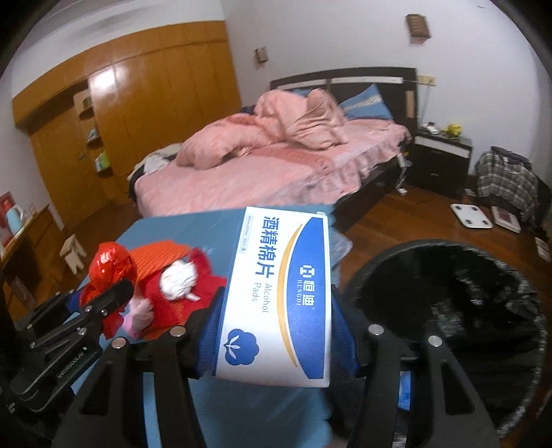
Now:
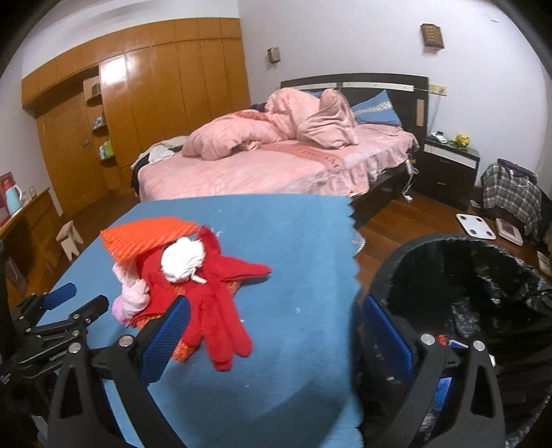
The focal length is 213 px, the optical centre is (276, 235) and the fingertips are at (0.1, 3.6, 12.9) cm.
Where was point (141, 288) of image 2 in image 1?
[146, 306]
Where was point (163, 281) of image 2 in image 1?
[163, 300]
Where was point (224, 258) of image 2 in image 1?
[214, 277]
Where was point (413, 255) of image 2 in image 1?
[386, 264]
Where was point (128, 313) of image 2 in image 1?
[136, 328]
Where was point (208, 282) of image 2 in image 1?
[201, 299]
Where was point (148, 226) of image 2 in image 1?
[147, 252]
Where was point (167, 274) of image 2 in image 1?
[165, 294]
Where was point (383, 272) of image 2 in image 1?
[352, 283]
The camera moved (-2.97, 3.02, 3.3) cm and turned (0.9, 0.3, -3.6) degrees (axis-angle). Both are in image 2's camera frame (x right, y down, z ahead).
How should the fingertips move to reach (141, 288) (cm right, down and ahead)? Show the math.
Match in image 1: (146, 306)
Lens distortion: too large to triangulate
Estimated depth: about 20.8 cm
Right of the camera: about -15.9 cm
Down from the camera: about 6.2 cm
Offset = (right, down, depth) - fingertips = (-15.9, 6.2, 20.8) - (0.1, 3.6, 12.9) = (-16.0, 2.6, 7.9) cm
If I closed now, would that point be between the fingertips? no
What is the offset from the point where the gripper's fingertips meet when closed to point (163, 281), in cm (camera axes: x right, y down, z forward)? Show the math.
Match in image 1: (163, 300)
Lens distortion: too large to triangulate
Estimated depth: about 22.0 cm
Right of the camera: about -13.2 cm
Down from the camera: about 5.5 cm
Offset = (right, down, depth) - fingertips = (-13.2, 5.5, 22.0) - (0.1, 3.6, 12.9) = (-13.3, 1.9, 9.1) cm
If I closed now, would that point be between the fingertips? no
